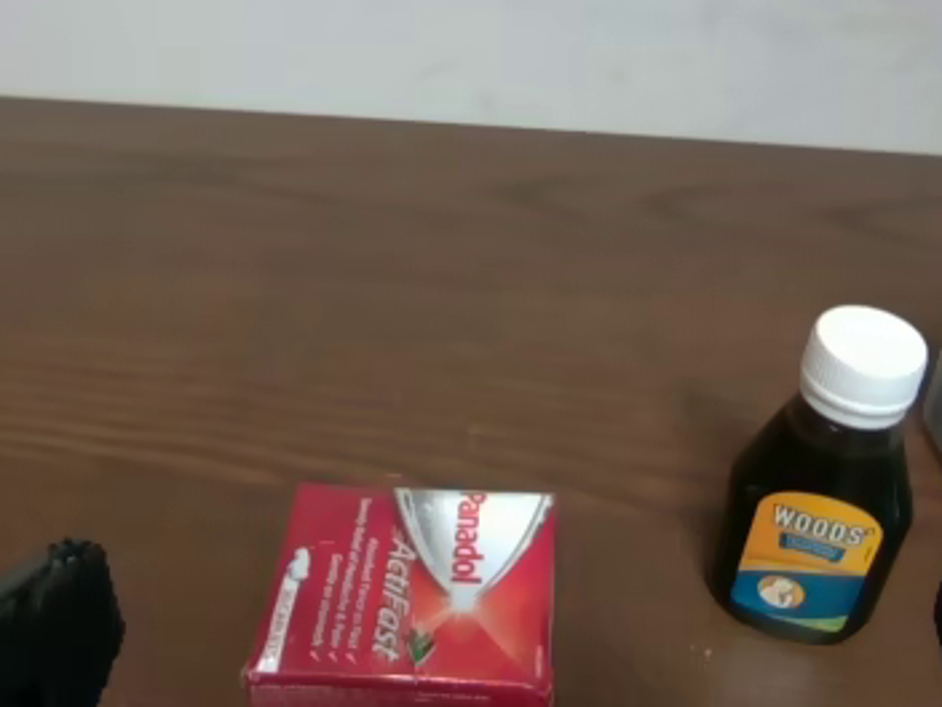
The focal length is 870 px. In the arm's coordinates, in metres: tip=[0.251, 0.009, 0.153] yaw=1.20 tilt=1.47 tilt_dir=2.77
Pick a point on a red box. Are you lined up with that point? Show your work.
Red box: pixel (408, 614)
Going straight down, the gripper lands: below the picture
Offset right in the picture ≈ -0.019 m
Offset up in the picture ≈ 0.097 m
Picture right, in the arm's axes = (cos(yaw), sin(yaw)) = (cos(1.20), sin(1.20)) = (0.362, 0.932)
Picture up, in the arm's axes = (-sin(yaw), cos(yaw)) = (-0.932, 0.362)
Move = offset right × picture right + offset up × picture up = -0.019 × (0.362, 0.932) + 0.097 × (-0.932, 0.362) = (-0.097, 0.017) m
New position = tip + move = (0.251, 0.009) + (-0.097, 0.017) = (0.154, 0.026) m
Distance to move = √((-0.097)² + 0.017²) = 0.098 m
Lined up (within 0.02 m)? 0.098 ≥ 0.02, so no
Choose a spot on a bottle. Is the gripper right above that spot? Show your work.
Bottle: pixel (825, 480)
Going straight down, the gripper lands: below the picture
Offset right in the picture ≈ 0.096 m
Offset up in the picture ≈ 0.115 m
Picture right, in the arm's axes = (cos(yaw), sin(yaw)) = (cos(1.20), sin(1.20)) = (0.362, 0.932)
Picture up, in the arm's axes = (-sin(yaw), cos(yaw)) = (-0.932, 0.362)
Move = offset right × picture right + offset up × picture up = 0.096 × (0.362, 0.932) + 0.115 × (-0.932, 0.362) = (-0.072, 0.131) m
New position = tip + move = (0.251, 0.009) + (-0.072, 0.131) = (0.179, 0.140) m
Distance to move = √((-0.072)² + 0.131²) = 0.149 m
Lined up (within 0.02 m)? 0.149 ≥ 0.02, so no
